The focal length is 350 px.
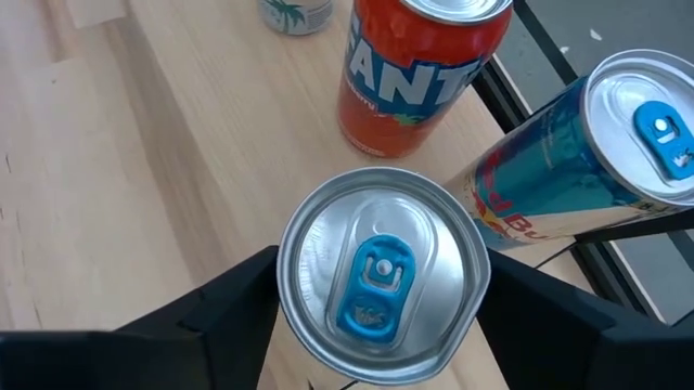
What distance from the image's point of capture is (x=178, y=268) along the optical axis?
0.249 meters

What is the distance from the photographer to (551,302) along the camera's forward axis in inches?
2.68

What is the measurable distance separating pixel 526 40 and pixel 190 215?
1.590 metres

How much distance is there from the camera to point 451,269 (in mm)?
88

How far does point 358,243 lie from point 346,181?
0.017 metres

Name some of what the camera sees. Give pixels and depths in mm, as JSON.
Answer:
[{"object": "Red Bull can", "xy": [607, 163], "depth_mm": 107}]

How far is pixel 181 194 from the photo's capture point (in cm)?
26.3

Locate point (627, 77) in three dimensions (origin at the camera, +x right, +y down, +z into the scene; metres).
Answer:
(0.094, -0.040, 0.115)

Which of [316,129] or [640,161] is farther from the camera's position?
[316,129]

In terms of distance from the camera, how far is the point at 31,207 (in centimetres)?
25.0

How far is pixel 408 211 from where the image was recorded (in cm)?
9.2

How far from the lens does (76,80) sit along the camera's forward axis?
0.278 m

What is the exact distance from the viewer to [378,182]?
94mm

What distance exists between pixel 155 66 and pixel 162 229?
115mm

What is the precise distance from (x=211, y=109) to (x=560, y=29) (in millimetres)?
1704

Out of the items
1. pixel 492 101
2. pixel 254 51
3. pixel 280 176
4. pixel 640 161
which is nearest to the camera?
pixel 640 161

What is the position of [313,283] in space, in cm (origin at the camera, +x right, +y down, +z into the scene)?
(-0.8, 2.1, 8.7)

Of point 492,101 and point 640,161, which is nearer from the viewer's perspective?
point 640,161
